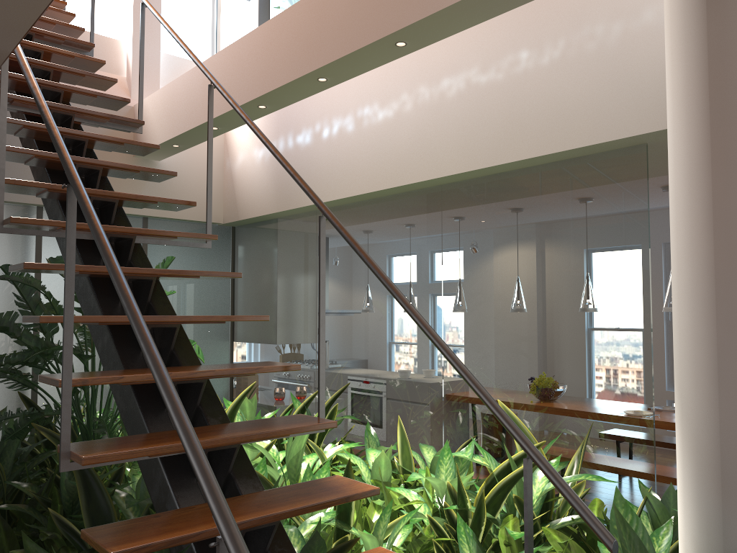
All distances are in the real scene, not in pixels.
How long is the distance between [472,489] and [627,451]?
727 mm

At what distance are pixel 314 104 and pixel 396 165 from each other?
3.22 feet

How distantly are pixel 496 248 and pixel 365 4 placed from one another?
137cm

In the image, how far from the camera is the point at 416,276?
381 centimetres

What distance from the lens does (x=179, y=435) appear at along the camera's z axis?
3.51 feet

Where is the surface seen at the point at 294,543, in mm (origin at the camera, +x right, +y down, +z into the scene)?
(-243, 870, 2083)

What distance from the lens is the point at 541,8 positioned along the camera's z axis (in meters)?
3.04

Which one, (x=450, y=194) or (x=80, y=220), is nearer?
(x=80, y=220)

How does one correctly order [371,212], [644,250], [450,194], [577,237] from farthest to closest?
[371,212] → [450,194] → [577,237] → [644,250]

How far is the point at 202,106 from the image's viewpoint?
3991 millimetres

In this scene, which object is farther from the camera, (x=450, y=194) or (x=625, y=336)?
(x=450, y=194)

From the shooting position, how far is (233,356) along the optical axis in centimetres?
538

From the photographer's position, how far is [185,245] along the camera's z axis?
8.69 ft

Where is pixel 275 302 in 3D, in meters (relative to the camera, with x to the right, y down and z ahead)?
(-0.72, 0.20, 4.94)

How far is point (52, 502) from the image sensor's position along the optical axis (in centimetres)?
251

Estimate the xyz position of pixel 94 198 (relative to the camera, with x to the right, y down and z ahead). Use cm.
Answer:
(-109, -31, 254)

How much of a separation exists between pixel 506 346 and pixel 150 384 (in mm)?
1912

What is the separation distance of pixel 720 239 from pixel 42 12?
5.92 feet

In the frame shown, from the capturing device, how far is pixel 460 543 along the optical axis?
207 centimetres

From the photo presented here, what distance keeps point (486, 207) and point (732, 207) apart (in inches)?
72.3

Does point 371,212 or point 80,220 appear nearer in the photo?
point 80,220

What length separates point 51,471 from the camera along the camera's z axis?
3.18 meters

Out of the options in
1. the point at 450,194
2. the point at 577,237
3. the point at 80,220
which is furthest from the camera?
the point at 450,194
